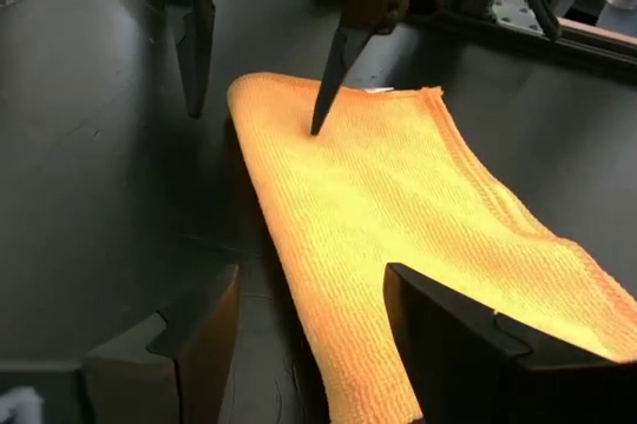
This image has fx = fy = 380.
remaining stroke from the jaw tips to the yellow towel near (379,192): 0.096 m
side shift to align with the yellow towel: right by 0.044 m
